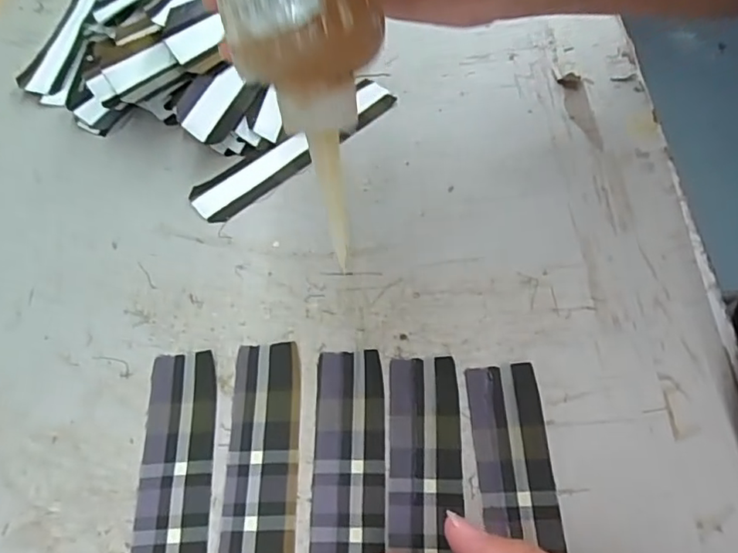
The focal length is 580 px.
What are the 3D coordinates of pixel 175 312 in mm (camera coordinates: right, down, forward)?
(-101, 19, 305)

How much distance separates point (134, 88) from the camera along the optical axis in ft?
1.11

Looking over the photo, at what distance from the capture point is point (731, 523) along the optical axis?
240 millimetres

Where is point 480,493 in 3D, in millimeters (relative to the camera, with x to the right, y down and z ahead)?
(48, 94, 254)

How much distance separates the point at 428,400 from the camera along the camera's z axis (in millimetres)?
273

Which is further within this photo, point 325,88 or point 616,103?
point 616,103

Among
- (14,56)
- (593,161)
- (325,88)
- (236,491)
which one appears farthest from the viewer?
(14,56)

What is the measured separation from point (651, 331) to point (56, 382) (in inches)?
11.51

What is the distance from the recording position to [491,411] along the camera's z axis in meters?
0.27

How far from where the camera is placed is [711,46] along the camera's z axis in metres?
0.40

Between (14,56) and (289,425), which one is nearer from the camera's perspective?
(289,425)

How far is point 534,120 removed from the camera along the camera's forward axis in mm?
358

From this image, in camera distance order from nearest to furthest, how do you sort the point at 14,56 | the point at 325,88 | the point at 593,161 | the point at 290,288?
the point at 325,88 < the point at 290,288 < the point at 593,161 < the point at 14,56

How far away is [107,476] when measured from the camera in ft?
0.87

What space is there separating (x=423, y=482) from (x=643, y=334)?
130mm

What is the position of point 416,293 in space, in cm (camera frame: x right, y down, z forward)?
(2.5, 0.9, 30.5)

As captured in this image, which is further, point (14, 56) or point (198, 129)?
point (14, 56)

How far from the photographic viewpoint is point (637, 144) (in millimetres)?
346

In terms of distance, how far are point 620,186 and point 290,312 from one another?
0.650 feet

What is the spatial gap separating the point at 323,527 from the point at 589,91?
29.8 cm

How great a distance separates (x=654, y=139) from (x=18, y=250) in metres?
0.37

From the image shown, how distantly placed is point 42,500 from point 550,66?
0.38 metres

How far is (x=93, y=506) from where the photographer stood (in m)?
0.26
